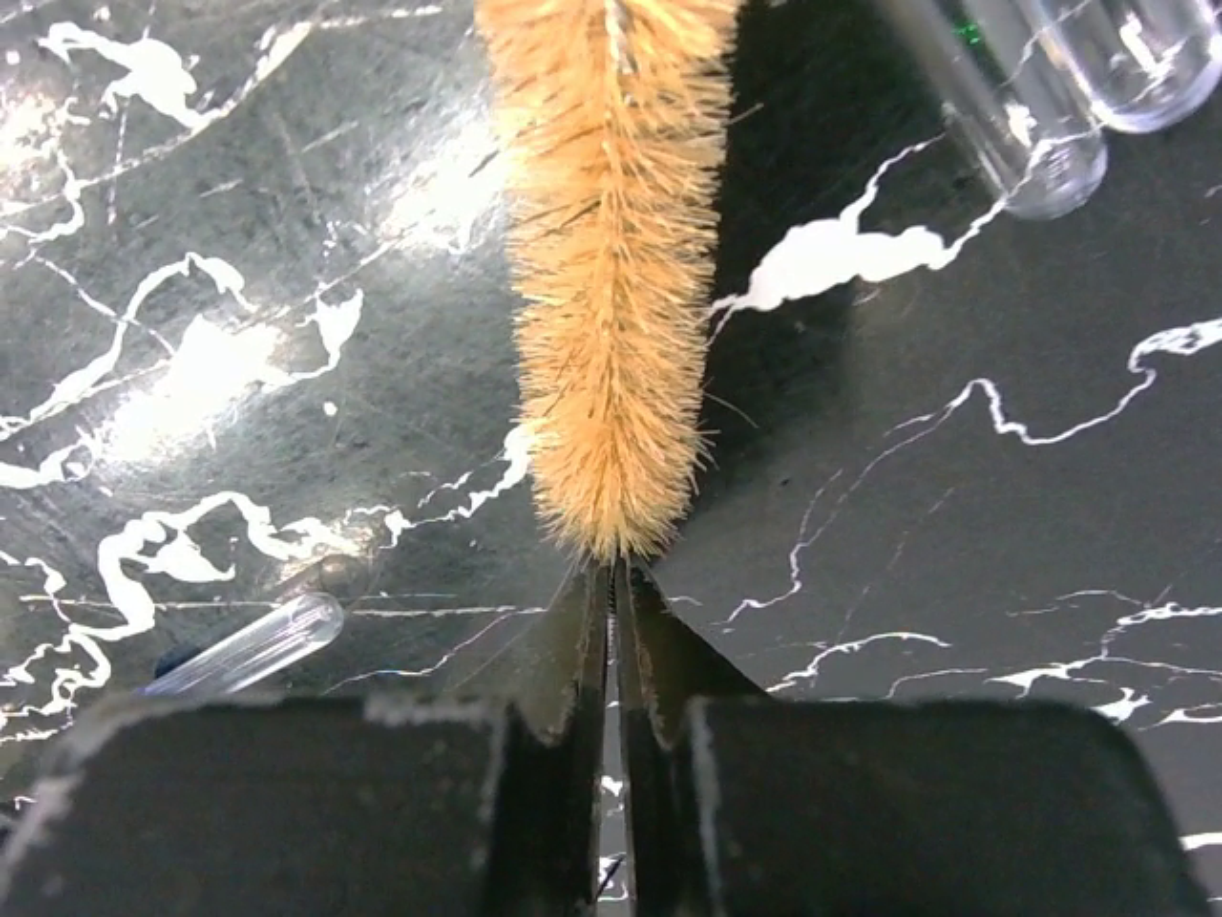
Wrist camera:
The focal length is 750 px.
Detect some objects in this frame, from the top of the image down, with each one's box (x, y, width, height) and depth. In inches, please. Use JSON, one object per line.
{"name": "clear test tube", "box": [874, 0, 233, 220], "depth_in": 3.6}
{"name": "clear test tube", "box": [1022, 0, 200, 134], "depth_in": 3.4}
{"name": "clear test tube", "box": [139, 592, 205, 103], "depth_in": 6.6}

